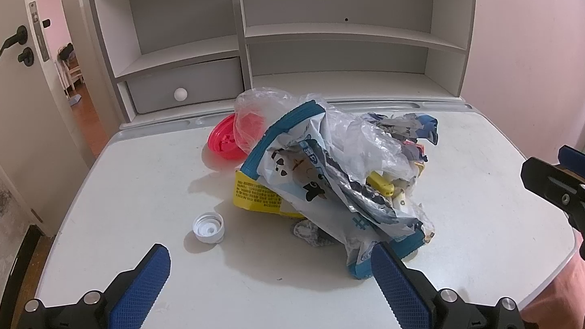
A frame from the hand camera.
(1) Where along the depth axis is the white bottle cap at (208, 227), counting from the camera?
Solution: Roughly 231 millimeters from the viewpoint.
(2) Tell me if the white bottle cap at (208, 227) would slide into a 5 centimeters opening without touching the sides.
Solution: Yes.
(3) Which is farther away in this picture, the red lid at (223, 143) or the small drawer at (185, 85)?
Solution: Looks like the small drawer.
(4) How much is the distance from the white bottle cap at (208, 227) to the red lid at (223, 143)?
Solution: roughly 139 millimeters
